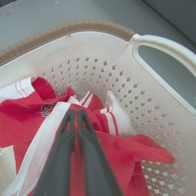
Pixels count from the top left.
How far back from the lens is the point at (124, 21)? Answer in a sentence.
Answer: Seen from the camera, the point at (124, 21) lies at a depth of 393 millimetres.
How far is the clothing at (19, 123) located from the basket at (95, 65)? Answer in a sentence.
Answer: The Euclidean distance from the clothing at (19, 123) to the basket at (95, 65) measures 114 millimetres.
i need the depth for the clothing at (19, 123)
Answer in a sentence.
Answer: The z-distance from the camera to the clothing at (19, 123) is 136 millimetres.
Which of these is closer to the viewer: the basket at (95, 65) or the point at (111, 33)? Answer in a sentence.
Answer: Comparing the basket at (95, 65) with the point at (111, 33), the nearer to the camera is the point at (111, 33).
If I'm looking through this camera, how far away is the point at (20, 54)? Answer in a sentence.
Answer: The distance between the lens and the point at (20, 54) is 133 millimetres.
